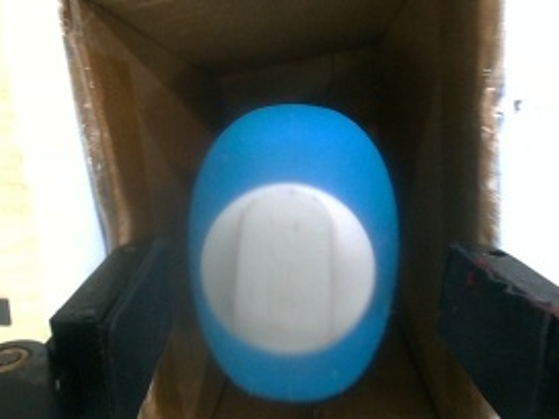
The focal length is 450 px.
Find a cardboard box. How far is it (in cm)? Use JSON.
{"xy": [189, 58], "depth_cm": 18.8}
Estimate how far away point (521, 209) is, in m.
0.257
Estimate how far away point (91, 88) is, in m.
0.113
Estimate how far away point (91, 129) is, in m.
0.115
